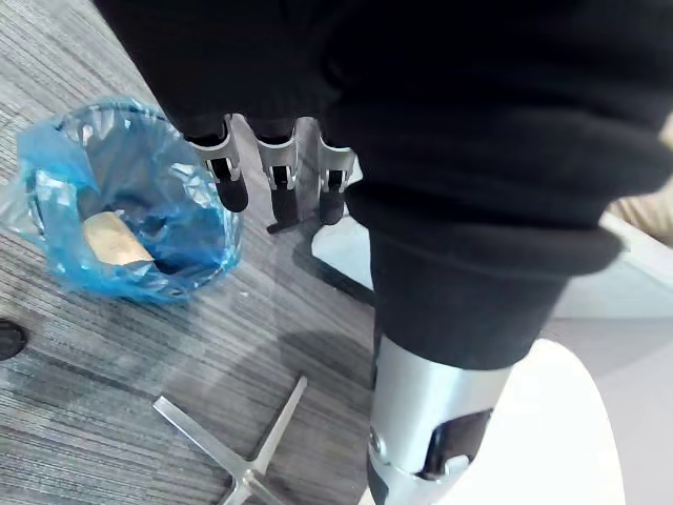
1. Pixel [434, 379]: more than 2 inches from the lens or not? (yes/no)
yes
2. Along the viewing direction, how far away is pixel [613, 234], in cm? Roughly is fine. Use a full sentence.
Pixel [613, 234] appears at a camera distance of 6 centimeters.
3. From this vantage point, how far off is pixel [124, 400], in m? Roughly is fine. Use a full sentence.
Relative to the camera, pixel [124, 400] sits at a depth of 0.53 meters.
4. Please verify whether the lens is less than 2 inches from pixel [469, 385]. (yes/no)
no
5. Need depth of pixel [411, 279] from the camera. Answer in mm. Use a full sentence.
In this image, the depth of pixel [411, 279] is roughly 70 millimeters.
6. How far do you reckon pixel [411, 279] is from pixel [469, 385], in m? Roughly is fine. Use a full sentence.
The direct distance between pixel [411, 279] and pixel [469, 385] works out to 0.03 meters.
